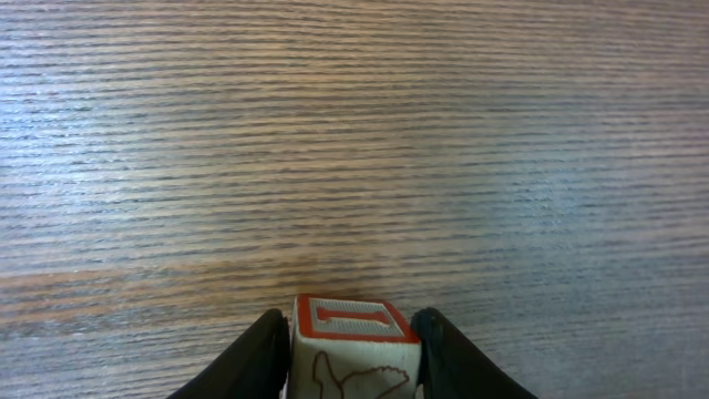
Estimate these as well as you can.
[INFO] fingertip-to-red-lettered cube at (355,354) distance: 0.7 in
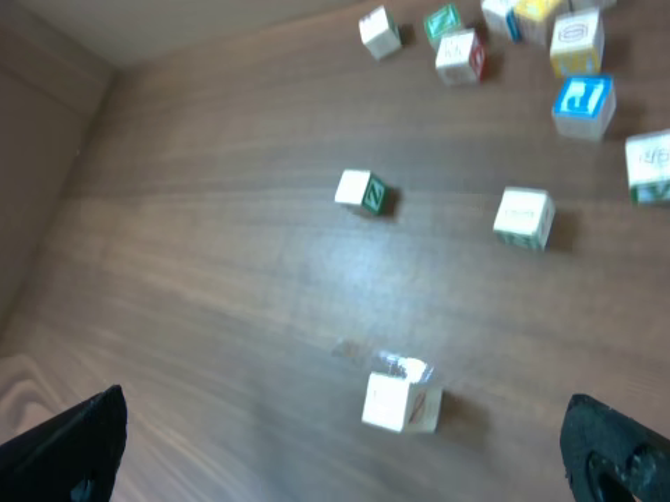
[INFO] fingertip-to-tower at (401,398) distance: 7.7 in
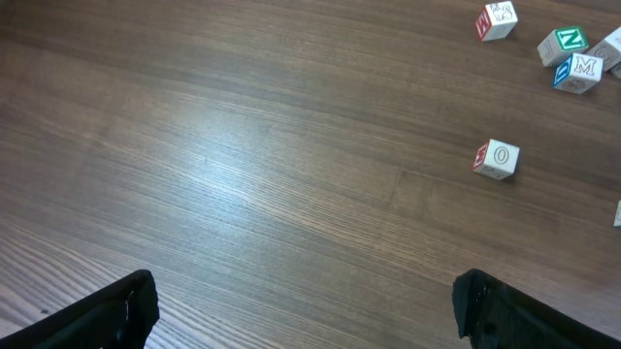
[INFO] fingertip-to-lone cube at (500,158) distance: 12.3 in
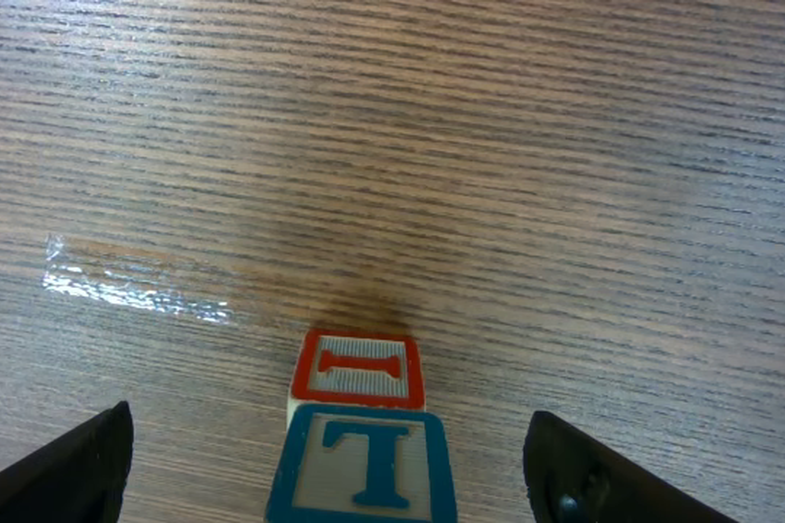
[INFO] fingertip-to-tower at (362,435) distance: 0.3 in
